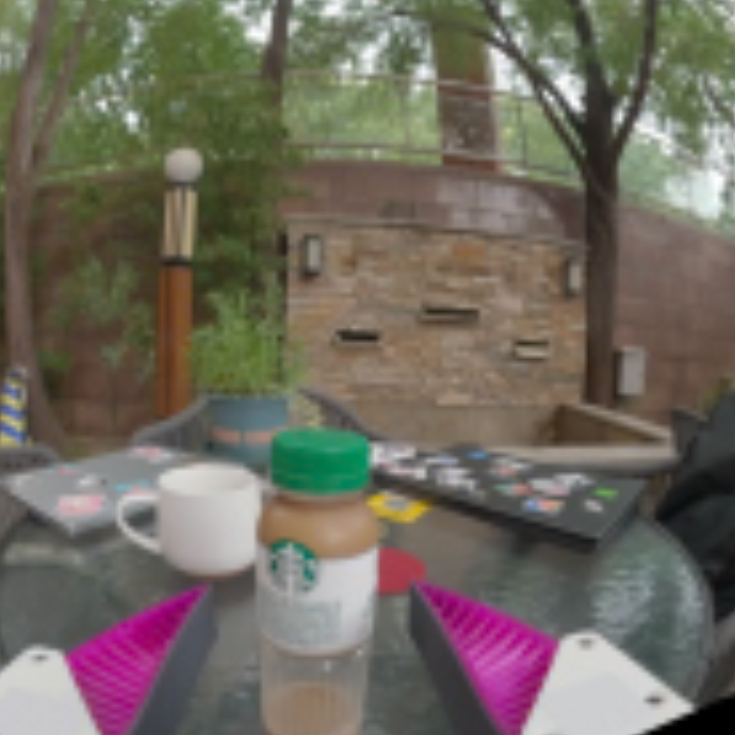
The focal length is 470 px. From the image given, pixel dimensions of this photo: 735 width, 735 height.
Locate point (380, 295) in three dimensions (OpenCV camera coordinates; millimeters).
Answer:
(110, -559, 3594)

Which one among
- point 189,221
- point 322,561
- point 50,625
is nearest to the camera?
point 322,561

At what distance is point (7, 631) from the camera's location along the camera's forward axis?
21.8cm

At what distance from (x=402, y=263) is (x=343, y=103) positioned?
4.879 feet

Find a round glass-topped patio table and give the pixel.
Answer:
(567,583)

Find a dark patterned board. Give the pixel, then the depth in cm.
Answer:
(529, 487), 58.3 cm

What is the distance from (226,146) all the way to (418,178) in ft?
5.213

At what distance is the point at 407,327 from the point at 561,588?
3331 mm

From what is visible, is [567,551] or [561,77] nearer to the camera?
[567,551]

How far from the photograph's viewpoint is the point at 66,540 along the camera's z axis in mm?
380

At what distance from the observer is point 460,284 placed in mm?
3667

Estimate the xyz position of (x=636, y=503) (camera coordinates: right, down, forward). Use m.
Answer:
(0.372, 0.172, 0.536)

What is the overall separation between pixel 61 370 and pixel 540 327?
3.975 metres

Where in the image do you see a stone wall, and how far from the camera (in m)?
(434,311), 3.659 m

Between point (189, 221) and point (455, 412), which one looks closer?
point (189, 221)

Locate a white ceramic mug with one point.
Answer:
(199, 519)

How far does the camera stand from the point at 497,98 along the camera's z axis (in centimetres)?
365.0

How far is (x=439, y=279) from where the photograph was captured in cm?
364.2

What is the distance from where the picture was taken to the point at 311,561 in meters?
0.169

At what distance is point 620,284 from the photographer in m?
3.963

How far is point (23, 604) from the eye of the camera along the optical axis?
0.256 meters
